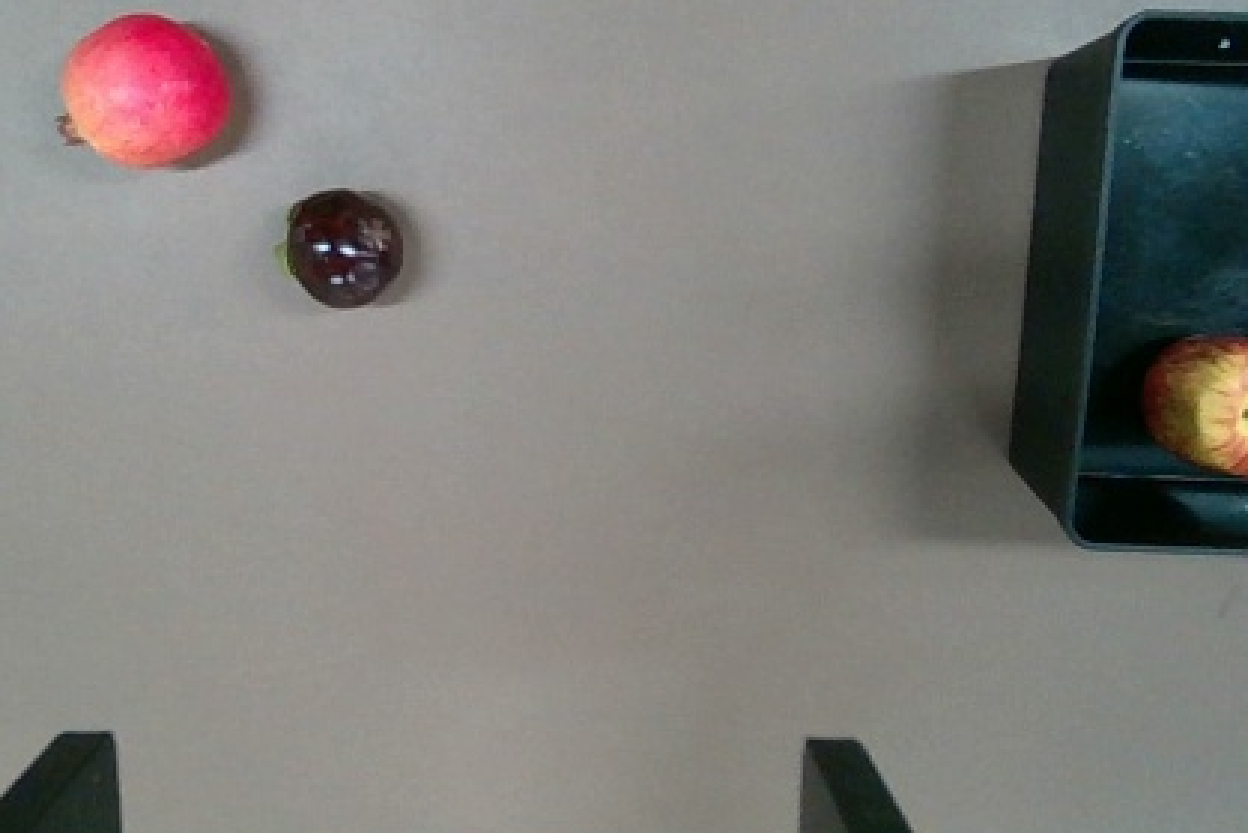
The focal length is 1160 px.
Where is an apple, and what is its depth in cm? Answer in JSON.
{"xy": [1231, 404], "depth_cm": 55.1}
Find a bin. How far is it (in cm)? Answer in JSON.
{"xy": [1085, 243], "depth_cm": 51.6}
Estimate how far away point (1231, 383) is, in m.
0.550
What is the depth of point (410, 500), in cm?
64.9
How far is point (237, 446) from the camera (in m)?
0.650
